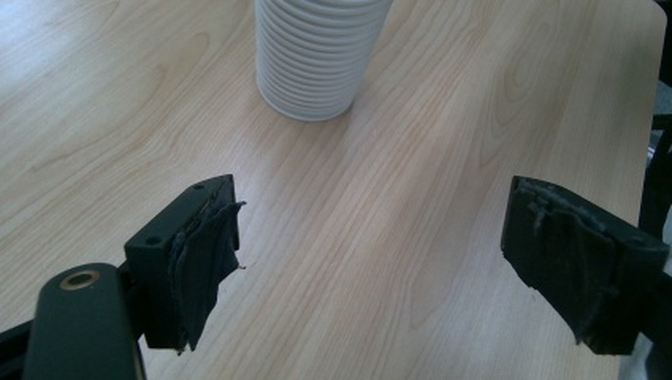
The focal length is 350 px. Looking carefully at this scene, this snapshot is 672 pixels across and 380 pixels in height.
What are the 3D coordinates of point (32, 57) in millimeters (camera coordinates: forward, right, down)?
(214, -190, -83)

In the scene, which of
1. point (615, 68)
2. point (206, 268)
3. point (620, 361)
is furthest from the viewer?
point (615, 68)

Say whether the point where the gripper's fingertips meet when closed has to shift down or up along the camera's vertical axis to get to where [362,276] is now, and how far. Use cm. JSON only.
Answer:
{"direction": "down", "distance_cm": 4.3}

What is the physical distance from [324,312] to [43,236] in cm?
15.1

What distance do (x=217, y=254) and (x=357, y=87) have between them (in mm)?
173

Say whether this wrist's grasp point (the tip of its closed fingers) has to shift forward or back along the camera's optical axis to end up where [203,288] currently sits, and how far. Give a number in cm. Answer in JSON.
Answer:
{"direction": "back", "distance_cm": 3.1}

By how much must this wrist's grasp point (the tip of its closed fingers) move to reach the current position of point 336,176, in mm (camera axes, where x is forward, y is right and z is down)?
(110, -9, -16)

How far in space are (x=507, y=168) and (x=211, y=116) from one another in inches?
8.43

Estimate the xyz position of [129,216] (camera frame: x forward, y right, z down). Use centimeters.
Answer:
(18.8, -11.4, 1.4)

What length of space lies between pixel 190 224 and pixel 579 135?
32.0cm

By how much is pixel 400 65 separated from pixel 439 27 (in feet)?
0.220

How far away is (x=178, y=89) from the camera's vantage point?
226 mm

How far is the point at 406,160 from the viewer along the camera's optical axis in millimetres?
240

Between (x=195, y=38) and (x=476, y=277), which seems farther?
(x=195, y=38)

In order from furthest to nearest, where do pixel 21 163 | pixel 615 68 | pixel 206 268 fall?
1. pixel 615 68
2. pixel 21 163
3. pixel 206 268

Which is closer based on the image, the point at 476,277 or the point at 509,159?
the point at 476,277

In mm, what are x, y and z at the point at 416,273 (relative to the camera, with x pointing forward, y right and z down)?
(208, 48, 50)

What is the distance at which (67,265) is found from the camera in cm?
17.2

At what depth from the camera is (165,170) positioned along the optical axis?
0.665ft

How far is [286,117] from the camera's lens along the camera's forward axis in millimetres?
235

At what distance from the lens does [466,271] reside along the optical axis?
0.215 meters

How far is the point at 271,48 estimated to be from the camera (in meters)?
0.192

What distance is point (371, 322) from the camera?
19.1 centimetres

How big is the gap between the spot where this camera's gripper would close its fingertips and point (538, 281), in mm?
55

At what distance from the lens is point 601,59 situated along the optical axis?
335 mm

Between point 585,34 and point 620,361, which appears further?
point 585,34

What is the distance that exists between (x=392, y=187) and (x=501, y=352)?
0.384 feet
